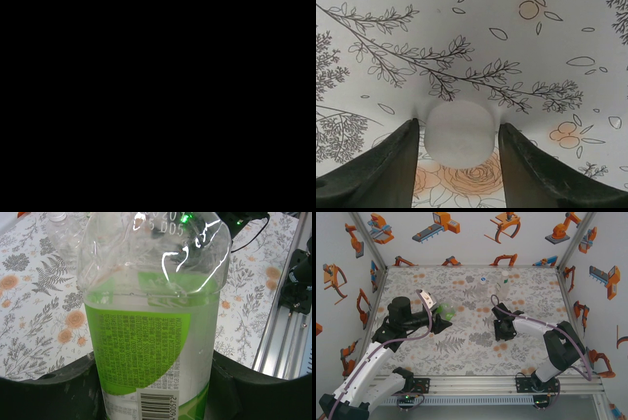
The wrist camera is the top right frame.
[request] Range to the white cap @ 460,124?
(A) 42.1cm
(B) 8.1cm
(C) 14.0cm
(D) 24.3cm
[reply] C
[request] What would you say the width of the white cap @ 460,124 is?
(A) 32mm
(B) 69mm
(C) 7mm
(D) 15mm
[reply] A
